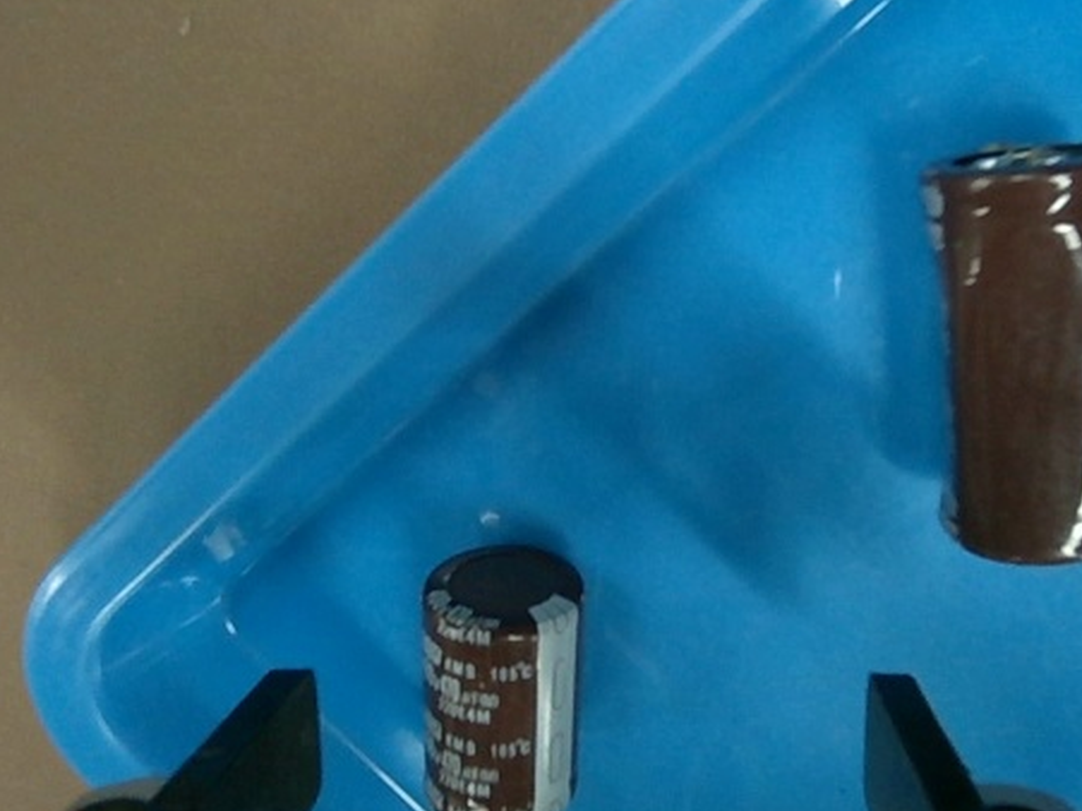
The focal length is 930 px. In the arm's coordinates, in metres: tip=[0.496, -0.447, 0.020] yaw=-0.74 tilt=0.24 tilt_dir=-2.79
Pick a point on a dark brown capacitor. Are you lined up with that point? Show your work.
Dark brown capacitor: at (502, 603)
Where the gripper would land: (613, 641)
Offset right in the picture ≈ -0.015 m
Offset up in the picture ≈ 0.021 m
Picture right, in the arm's axes = (cos(yaw), sin(yaw)) = (cos(-0.74), sin(-0.74)) = (0.738, -0.674)
Picture up, in the arm's axes = (-sin(yaw), cos(yaw)) = (0.674, 0.738)
Move = offset right * picture right + offset up * picture up = -0.015 * (0.738, -0.674) + 0.021 * (0.674, 0.738) = (0.003, 0.026) m
New position = tip + move = (0.496, -0.447) + (0.003, 0.026) = (0.499, -0.421) m
Length of the move = sqrt(0.003^2 + 0.026^2) = 0.026 m
Lined up (within 0.02 m)? 0.026 >= 0.02, so no
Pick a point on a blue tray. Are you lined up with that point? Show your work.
Blue tray: at (639, 349)
Where the gripper would land: (613, 641)
Offset right in the picture ≈ 0.008 m
Offset up in the picture ≈ 0.063 m
Picture right, in the arm's axes = (cos(yaw), sin(yaw)) = (cos(-0.74), sin(-0.74)) = (0.738, -0.674)
Picture up, in the arm's axes = (-sin(yaw), cos(yaw)) = (0.674, 0.738)
Move = offset right * picture right + offset up * picture up = 0.008 * (0.738, -0.674) + 0.063 * (0.674, 0.738) = (0.048, 0.041) m
New position = tip + move = (0.496, -0.447) + (0.048, 0.041) = (0.544, -0.406) m
Length of the move = sqrt(0.048^2 + 0.041^2) = 0.063 m
Lined up (within 0.02 m)? 0.063 >= 0.02, so no
